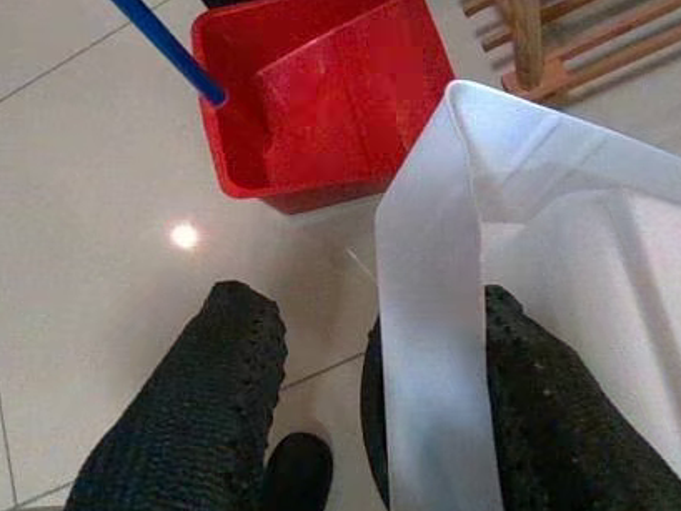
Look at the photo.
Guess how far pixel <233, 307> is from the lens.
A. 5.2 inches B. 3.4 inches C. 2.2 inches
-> B
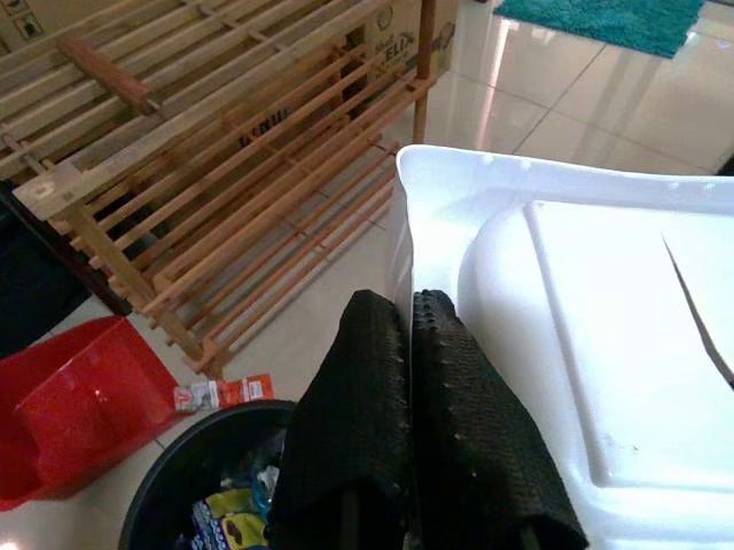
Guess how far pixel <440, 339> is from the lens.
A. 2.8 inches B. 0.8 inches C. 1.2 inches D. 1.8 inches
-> A
